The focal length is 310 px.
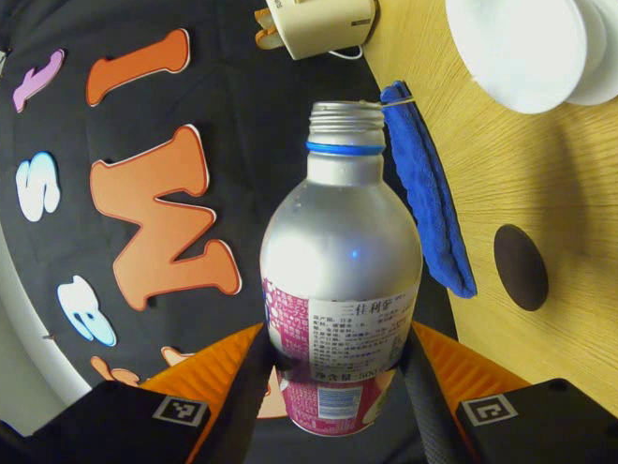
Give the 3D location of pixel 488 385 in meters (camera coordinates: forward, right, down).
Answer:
(0.078, 0.061, 0.064)

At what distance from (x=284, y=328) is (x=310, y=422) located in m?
0.074

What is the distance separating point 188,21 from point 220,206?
1.551 ft

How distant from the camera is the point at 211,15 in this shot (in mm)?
448

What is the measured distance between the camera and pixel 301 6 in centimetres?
30.8

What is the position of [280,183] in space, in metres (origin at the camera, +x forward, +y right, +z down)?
(0.535, -0.053, -0.100)

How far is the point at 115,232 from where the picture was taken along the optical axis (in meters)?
0.565

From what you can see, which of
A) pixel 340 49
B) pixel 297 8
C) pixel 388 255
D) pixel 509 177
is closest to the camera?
pixel 388 255

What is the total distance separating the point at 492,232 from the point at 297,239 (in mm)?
263

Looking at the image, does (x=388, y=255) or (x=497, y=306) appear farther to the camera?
(x=497, y=306)

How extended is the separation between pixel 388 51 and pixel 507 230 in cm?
35.5

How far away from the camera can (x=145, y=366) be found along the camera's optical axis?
636mm

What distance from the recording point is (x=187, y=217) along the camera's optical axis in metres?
0.535

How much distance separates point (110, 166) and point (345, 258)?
2.176ft

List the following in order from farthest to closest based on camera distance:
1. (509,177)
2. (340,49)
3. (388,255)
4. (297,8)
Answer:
(340,49)
(297,8)
(509,177)
(388,255)

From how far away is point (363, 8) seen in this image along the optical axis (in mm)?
312

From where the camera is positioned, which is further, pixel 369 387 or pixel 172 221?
pixel 172 221

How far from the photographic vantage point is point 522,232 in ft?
0.691

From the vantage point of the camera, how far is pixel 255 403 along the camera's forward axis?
0.099 m

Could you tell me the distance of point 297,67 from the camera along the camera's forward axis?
51.6cm

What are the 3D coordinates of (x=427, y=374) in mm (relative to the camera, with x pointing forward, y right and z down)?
(95, 43, 62)

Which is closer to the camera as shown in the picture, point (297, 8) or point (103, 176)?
point (297, 8)

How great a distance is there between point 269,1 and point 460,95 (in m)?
0.316
